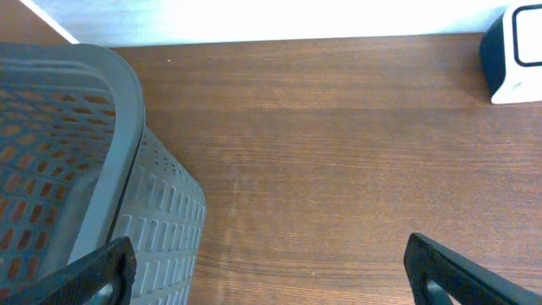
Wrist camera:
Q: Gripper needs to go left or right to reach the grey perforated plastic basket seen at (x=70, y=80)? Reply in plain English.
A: Easy: left.
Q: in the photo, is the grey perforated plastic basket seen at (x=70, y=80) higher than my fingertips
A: Yes.
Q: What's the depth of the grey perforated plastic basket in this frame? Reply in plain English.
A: It's 9.0 inches away.
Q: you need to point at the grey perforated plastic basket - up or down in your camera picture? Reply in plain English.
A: Up from the camera's view.
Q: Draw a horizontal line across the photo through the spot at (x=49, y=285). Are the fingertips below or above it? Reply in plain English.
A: In the photo, the fingertips are above the spot at (x=49, y=285).
